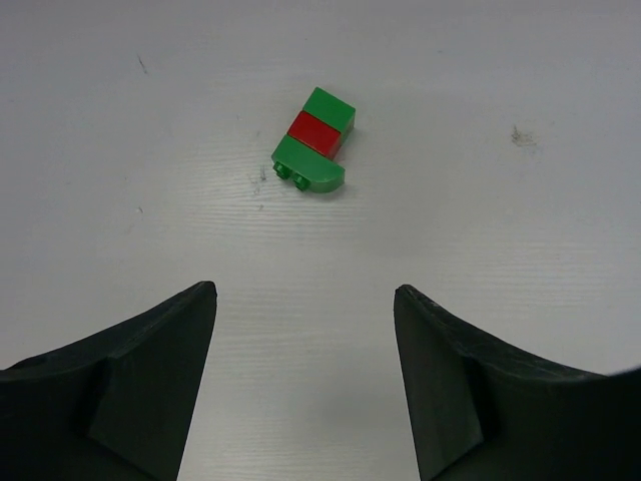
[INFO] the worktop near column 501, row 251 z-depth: 27.9 centimetres
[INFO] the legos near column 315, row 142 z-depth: 25.8 centimetres
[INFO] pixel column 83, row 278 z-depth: 29.0 centimetres
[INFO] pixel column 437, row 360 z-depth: 9.4 centimetres
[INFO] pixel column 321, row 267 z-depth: 28.3 centimetres
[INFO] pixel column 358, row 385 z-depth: 27.6 centimetres
